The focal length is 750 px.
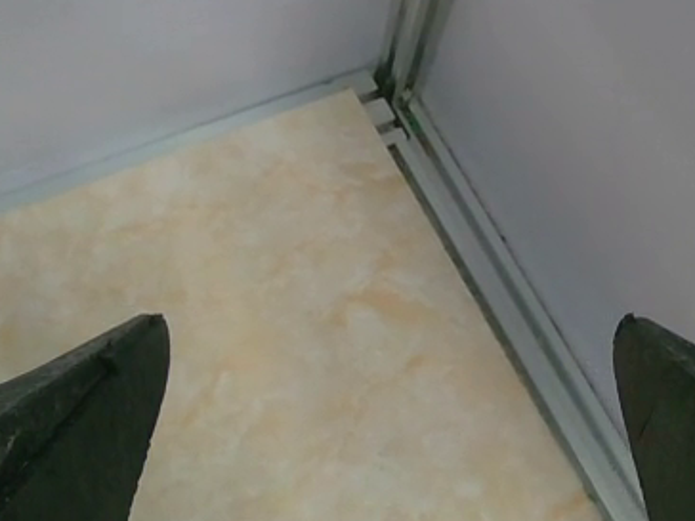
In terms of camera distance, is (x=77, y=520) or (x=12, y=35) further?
(x=12, y=35)

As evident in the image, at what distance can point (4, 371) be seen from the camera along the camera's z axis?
0.470 metres

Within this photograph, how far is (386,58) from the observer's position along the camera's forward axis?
1.912 feet

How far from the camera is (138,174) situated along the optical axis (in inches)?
20.69

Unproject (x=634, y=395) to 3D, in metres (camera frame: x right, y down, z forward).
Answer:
(0.052, 0.025, 0.133)

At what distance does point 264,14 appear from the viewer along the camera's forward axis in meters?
0.484

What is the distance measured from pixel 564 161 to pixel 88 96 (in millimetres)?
304

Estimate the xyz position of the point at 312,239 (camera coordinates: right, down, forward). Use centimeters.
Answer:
(-2.4, -1.5, 51.9)

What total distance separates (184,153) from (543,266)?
27.0cm

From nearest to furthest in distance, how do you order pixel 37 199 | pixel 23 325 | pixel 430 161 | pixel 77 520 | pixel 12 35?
pixel 77 520 → pixel 12 35 → pixel 23 325 → pixel 37 199 → pixel 430 161

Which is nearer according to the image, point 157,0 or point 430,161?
point 157,0

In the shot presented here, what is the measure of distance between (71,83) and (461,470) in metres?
0.338

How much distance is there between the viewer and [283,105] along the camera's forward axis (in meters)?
0.559

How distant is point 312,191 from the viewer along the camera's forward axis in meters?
0.533

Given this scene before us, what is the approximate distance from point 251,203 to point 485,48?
19.3 cm

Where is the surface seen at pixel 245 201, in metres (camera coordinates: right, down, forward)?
(-0.070, -0.042, 0.525)

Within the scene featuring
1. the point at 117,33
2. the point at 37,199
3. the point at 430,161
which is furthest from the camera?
the point at 430,161

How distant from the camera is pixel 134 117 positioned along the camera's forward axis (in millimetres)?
520

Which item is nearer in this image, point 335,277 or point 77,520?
point 77,520

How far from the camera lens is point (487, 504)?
0.466 m

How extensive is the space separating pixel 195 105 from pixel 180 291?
0.448 ft

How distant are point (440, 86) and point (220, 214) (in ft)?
0.657

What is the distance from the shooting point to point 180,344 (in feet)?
1.592
